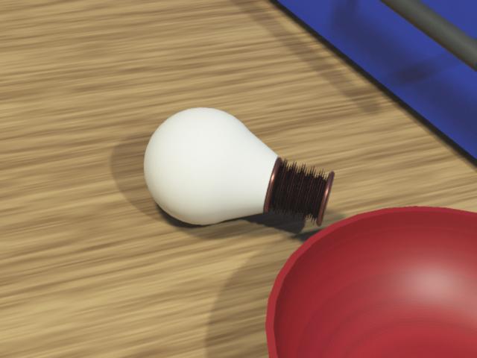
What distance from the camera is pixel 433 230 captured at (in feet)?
1.57

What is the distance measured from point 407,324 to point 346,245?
0.140 feet

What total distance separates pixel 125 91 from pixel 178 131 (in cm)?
10.5

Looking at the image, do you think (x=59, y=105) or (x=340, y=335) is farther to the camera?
(x=59, y=105)

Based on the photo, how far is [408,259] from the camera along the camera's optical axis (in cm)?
48.0

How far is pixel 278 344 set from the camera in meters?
0.42

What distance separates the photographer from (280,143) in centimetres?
56.4

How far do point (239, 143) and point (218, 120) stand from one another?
0.01 metres

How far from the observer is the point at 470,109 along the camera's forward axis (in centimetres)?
55.4

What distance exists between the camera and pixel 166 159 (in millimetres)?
481

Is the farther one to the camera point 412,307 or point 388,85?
point 388,85

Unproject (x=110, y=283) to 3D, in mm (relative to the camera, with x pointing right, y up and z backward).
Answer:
(-54, -44, -477)

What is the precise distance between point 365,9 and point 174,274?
19.1 cm

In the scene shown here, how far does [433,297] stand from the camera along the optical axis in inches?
18.89

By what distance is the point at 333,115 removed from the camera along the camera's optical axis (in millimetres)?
588

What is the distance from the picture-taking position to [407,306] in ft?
1.56

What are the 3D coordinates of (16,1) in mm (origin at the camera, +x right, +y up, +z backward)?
(-123, 98, -629)

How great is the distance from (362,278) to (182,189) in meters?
0.08

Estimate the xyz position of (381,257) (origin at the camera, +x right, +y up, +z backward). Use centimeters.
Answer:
(6.0, -3.3, -47.6)

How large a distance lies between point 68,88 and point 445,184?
7.64 inches

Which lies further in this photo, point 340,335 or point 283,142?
point 283,142
